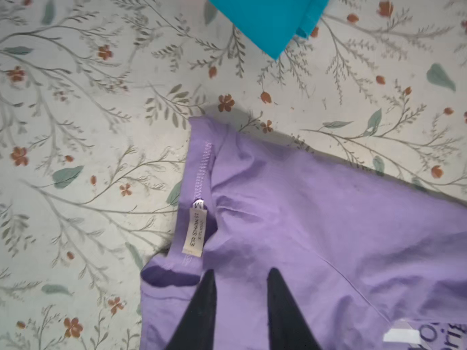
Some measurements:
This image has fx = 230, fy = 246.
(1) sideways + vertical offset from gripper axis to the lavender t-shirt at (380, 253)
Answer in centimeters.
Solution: 13.0cm to the right; 8.3cm down
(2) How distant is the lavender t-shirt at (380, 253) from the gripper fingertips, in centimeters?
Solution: approx 17.6cm
